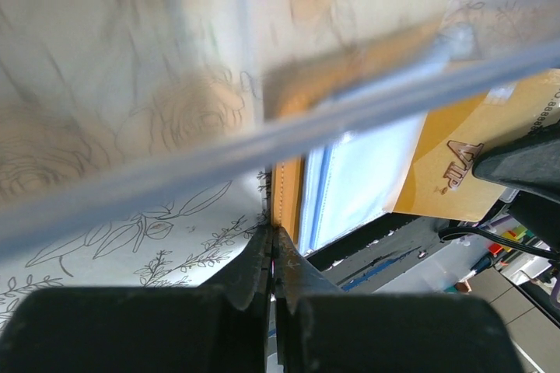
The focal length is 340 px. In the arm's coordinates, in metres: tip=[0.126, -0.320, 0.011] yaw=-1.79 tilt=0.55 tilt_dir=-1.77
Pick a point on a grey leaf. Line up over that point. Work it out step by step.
Grey leaf: at (207, 197)
Spot straight below the gripper: (269, 229)
Offset right in the image ≈ -0.024 m
Offset up in the image ≈ 0.037 m
Image right, in the arm's axes = (cos(yaw), sin(yaw)) = (cos(-1.79), sin(-1.79)) = (-0.217, -0.976)
Image up, in the arm's axes = (-sin(yaw), cos(yaw)) = (0.976, -0.217)
Move = offset right × image right + offset up × image up = -0.024 × (-0.217, -0.976) + 0.037 × (0.976, -0.217) = (0.041, 0.015) m
New position = tip + move = (0.126, -0.320) + (0.041, 0.015) = (0.167, -0.305) m
Length of the move = √(0.041² + 0.015²) = 0.044 m
Lined up already (within 0.02 m)? 0.044 ≥ 0.02, so no
